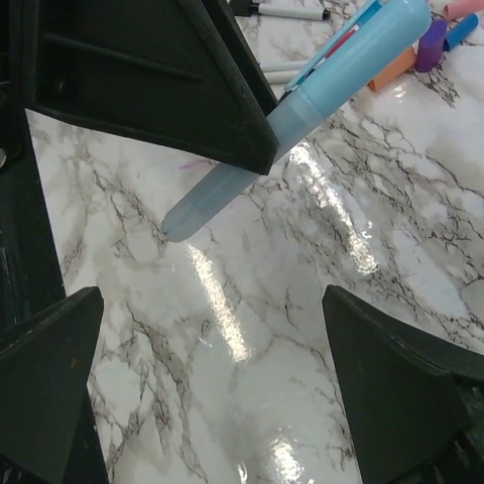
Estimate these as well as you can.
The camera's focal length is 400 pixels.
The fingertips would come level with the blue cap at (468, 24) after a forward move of 25 cm.
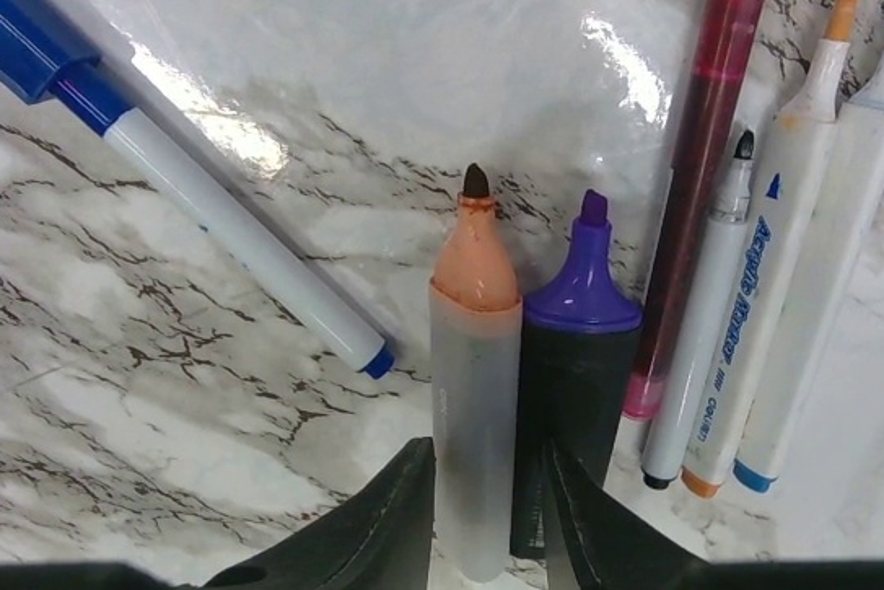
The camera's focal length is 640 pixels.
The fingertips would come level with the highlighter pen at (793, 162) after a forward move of 3 cm.
